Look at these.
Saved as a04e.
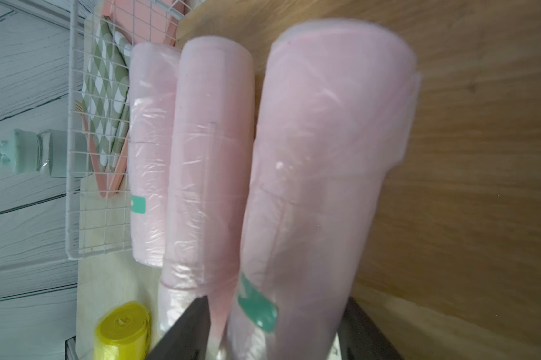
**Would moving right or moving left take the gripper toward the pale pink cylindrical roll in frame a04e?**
Left.

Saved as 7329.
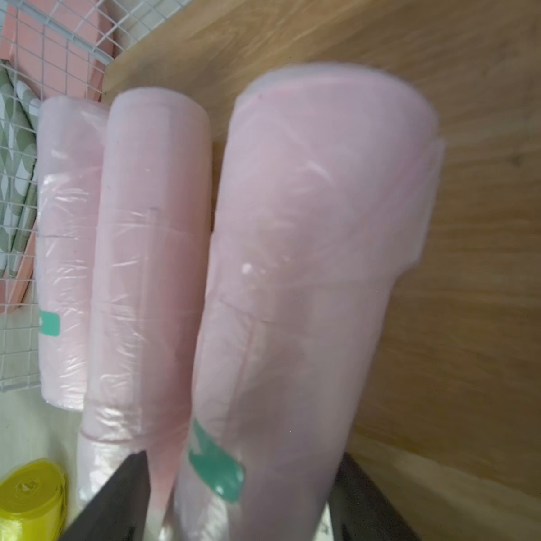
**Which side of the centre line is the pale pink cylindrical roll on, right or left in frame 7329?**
Left.

